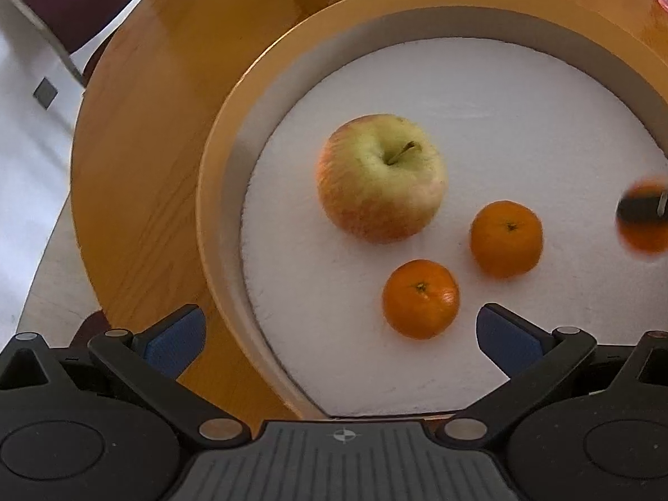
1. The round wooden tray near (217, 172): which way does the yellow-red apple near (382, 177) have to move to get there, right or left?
Left
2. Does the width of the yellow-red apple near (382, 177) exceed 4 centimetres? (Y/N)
Y
